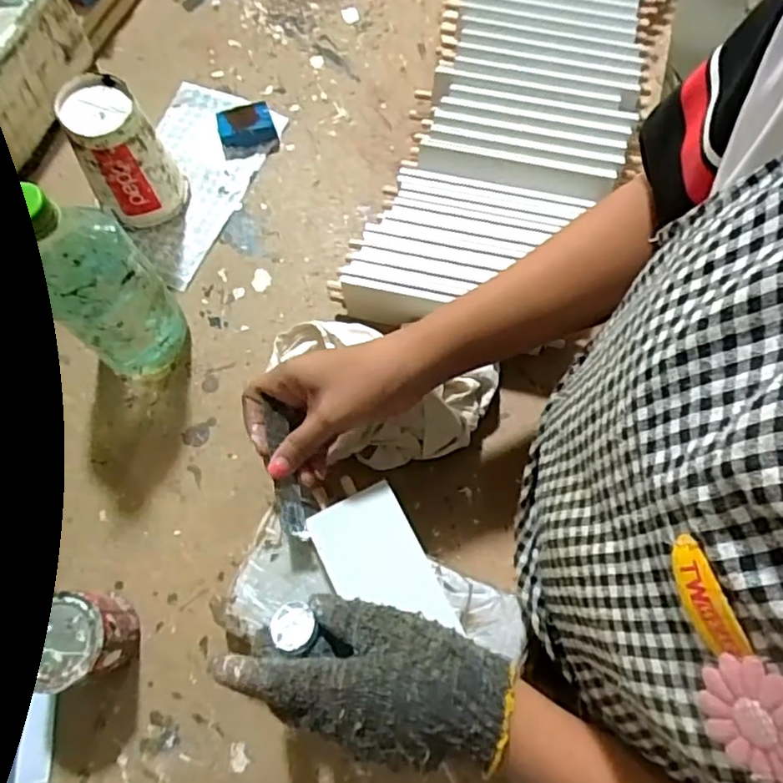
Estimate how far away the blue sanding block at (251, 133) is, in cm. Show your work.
Opposite edges: (219, 138), (275, 125)
Actual span ≈ 5.9 cm
Span in the image = sqrt((275 - 219)^2 + (138 - 125)^2) = 57 px
Focal length ≈ 630 px
Depth = focal length * actual span / span in the image = 630 * 5.9 / 57 = 65.2 cm
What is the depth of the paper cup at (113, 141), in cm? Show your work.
Opposite edges: (72, 79), (164, 223)
Actual span ≈ 15.4 cm
Span in the image = sqrt((164 - 72)^2 + (223 - 79)^2) = 171 px
Depth = focal length * actual span / span in the image = 630 * 15.4 / 171 = 56.7 cm
